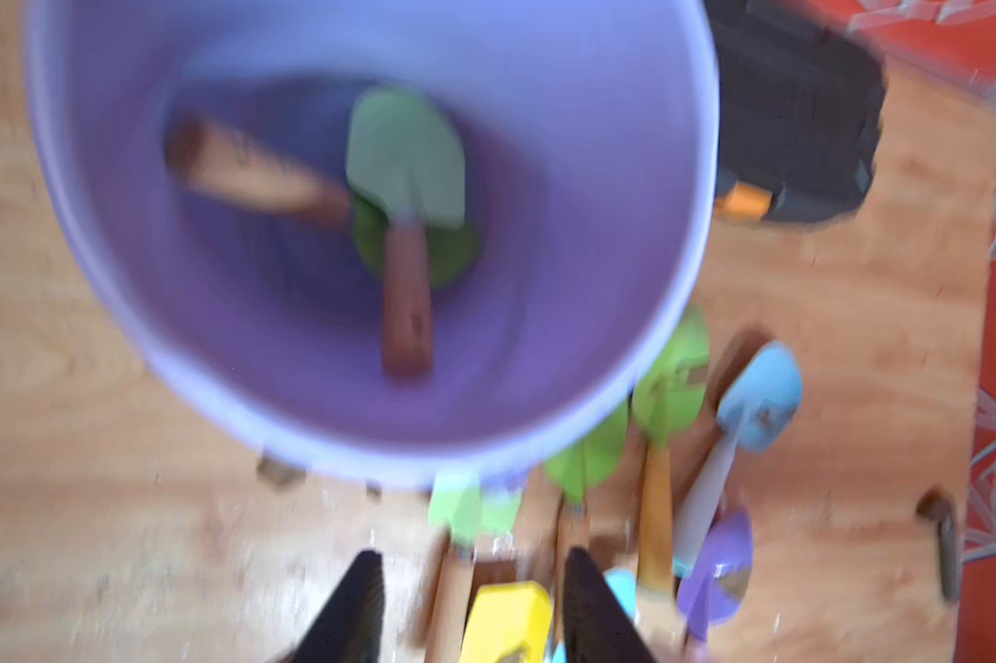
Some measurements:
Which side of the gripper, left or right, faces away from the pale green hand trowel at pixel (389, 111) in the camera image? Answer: right
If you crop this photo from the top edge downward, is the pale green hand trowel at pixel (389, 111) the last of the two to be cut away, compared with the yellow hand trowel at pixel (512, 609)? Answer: no
